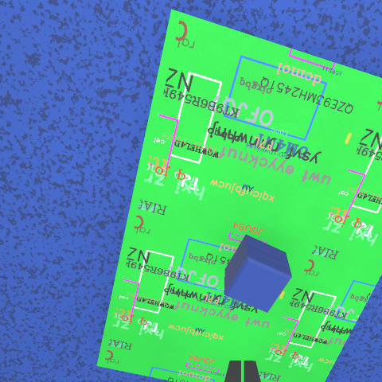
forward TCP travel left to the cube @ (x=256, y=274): 0.065 m.
